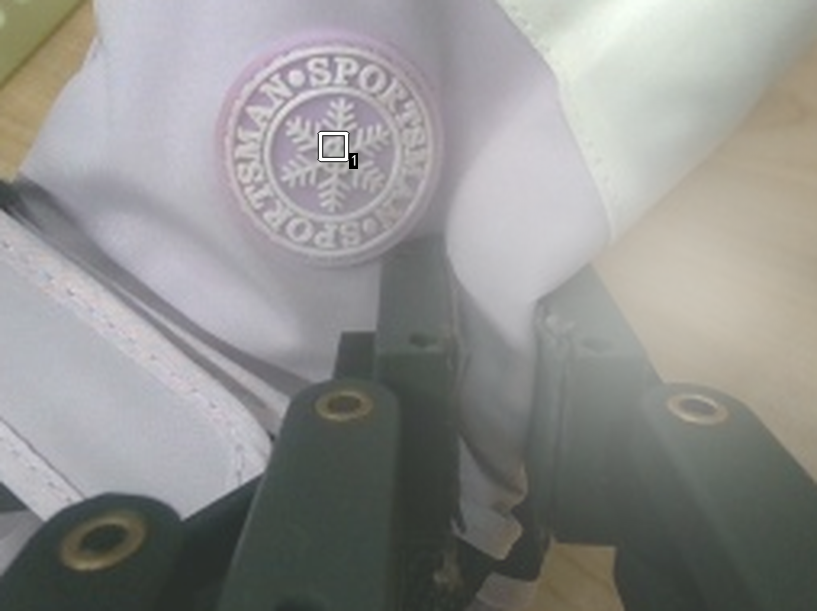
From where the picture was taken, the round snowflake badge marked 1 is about 9 cm away.
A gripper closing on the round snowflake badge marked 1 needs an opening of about 3 cm.
